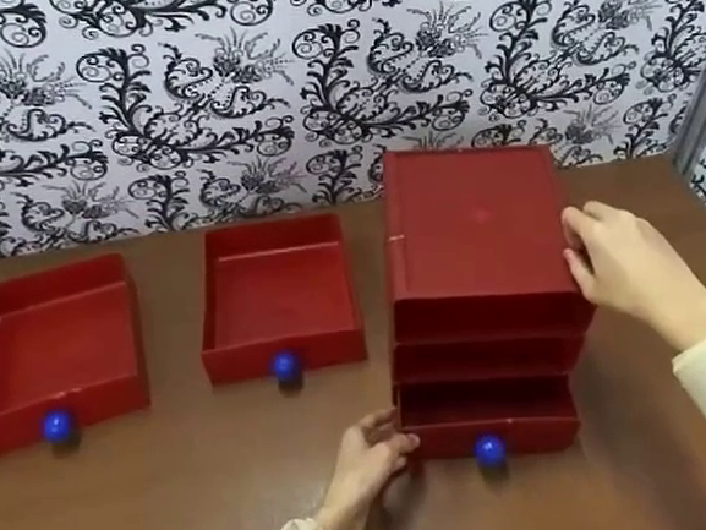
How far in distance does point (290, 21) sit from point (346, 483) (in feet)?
1.56

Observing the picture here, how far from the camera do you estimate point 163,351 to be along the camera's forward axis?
2.627 ft

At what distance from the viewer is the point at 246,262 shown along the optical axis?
879 millimetres

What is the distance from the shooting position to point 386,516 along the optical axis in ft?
2.21

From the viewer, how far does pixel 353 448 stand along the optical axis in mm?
620

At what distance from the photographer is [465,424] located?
662 mm

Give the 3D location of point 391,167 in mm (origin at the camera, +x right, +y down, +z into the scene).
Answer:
(42, -104, 671)

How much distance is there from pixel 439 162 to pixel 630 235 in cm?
22.6

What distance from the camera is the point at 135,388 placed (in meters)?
0.74

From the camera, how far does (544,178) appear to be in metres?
0.67

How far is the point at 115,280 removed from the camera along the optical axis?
812 mm

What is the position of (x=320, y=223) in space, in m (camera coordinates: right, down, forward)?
(-0.043, -0.057, 0.871)

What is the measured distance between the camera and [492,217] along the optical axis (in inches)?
25.12

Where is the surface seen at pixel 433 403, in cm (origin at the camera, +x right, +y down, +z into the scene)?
(9.0, 15.2, 72.8)
